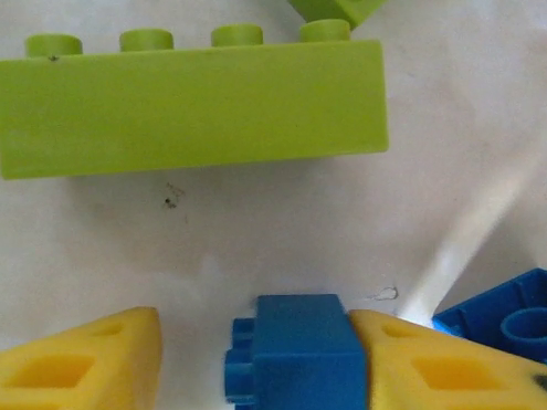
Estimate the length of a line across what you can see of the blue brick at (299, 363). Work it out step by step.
Physical size ≈ 2.4 cm
Endpoints: (225, 363), (368, 363)
Apparent size = 368 − 225 = 143 px
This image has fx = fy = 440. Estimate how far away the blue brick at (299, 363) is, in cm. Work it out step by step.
Distance = focal length × physical size ÷ apparent size = 440 × 2.4 ÷ 143 = 7.4 cm
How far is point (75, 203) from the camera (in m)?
0.10
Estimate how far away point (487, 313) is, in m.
0.10
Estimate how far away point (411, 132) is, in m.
0.11
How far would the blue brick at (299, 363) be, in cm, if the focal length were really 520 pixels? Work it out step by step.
Distance = focal length × physical size ÷ apparent size = 520 × 2.4 ÷ 143 = 8.7 cm
